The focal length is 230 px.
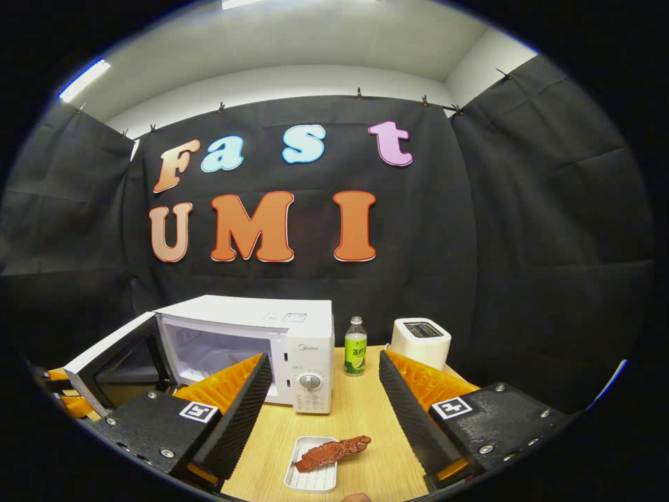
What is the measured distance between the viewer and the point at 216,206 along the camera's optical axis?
84.0cm

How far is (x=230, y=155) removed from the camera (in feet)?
2.780

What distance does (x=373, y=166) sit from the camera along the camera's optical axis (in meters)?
0.867

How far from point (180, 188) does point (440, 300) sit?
1.307 m

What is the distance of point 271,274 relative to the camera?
0.839m

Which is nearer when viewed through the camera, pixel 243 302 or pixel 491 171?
pixel 243 302

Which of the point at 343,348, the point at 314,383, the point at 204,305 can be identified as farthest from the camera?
the point at 343,348

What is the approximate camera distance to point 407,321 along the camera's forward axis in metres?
0.620

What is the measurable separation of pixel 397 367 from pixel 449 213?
0.908 metres

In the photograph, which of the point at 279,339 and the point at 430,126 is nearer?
the point at 279,339

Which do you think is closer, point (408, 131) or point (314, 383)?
point (314, 383)

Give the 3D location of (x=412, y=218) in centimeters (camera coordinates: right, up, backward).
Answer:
(31.5, 14.9, -85.6)

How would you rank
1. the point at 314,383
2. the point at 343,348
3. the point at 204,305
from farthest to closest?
the point at 343,348, the point at 204,305, the point at 314,383

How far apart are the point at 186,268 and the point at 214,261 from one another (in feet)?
0.522

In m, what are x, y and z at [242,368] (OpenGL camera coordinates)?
(-0.058, -0.085, -0.115)

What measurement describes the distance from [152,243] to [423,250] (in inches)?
48.68

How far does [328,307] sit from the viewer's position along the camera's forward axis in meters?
0.539

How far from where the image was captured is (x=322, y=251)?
33.27 inches

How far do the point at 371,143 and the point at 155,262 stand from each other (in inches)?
47.23

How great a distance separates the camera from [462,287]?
0.839 m

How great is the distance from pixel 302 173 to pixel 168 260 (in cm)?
75.4

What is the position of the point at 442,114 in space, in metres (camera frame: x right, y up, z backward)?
(0.594, 0.835, -0.886)

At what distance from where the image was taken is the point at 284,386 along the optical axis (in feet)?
1.229
